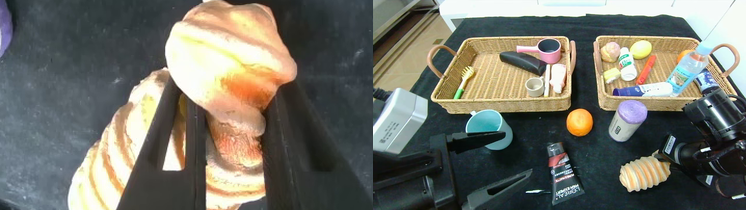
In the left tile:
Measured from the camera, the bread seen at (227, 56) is 9 centimetres away.
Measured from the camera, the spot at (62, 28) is 13 centimetres away.
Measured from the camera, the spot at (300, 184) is 7 centimetres away.
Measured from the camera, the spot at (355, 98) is 12 centimetres away.
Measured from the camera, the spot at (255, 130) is 10 centimetres away.
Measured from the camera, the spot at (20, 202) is 25 centimetres away.
